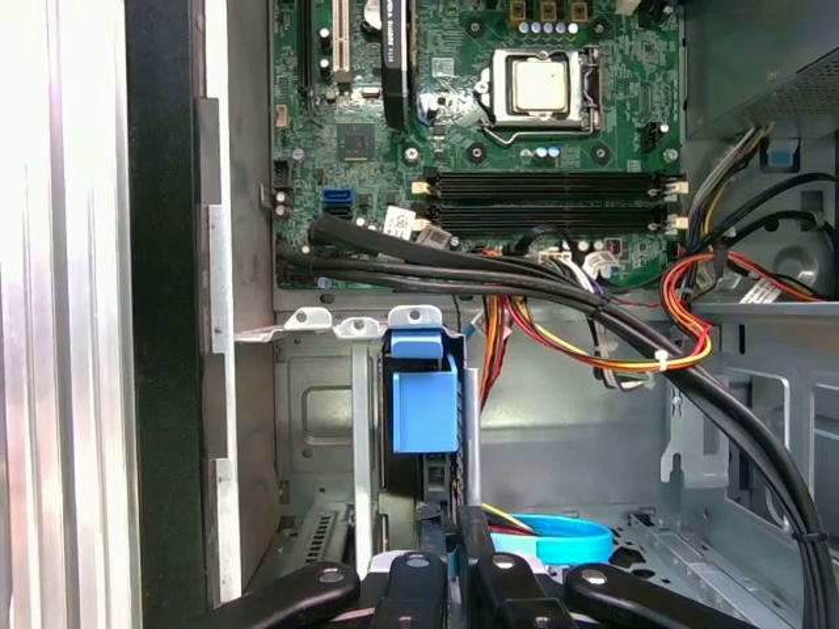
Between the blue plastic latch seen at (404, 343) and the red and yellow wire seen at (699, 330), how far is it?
About 6.9 inches.
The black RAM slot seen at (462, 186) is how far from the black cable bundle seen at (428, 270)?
About 3.5 inches.
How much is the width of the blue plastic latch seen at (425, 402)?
About 0.8 inches.
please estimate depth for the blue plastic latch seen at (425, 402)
About 6.4 inches.
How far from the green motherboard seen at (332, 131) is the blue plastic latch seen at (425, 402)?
About 8.1 inches.
